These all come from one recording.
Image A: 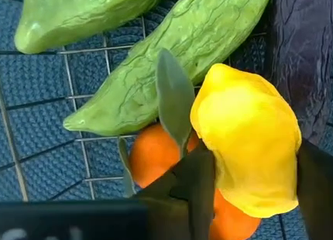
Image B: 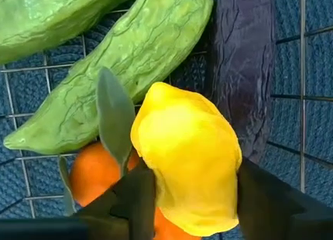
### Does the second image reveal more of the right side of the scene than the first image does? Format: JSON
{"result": "yes"}

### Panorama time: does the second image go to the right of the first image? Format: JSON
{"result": "yes"}

